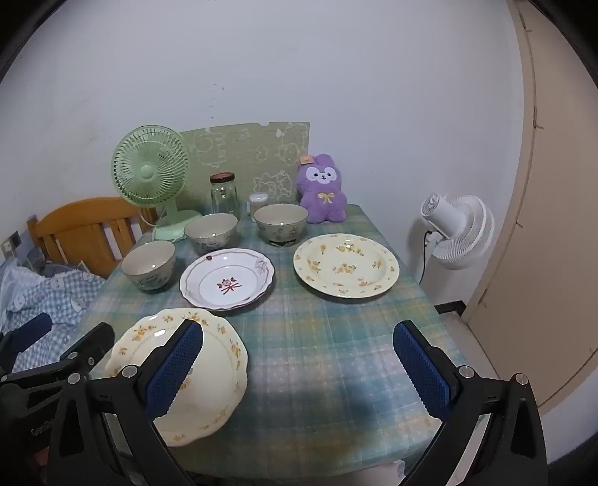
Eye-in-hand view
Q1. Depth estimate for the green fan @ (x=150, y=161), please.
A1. The green fan @ (x=150, y=161) sits about 16.6 inches away.

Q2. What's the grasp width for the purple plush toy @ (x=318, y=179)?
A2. Somewhere near 4.6 inches.

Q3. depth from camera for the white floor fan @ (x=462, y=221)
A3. I'd say 25.0 inches.

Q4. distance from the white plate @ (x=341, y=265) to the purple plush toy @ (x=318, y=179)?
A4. Best guess: 11.3 inches.

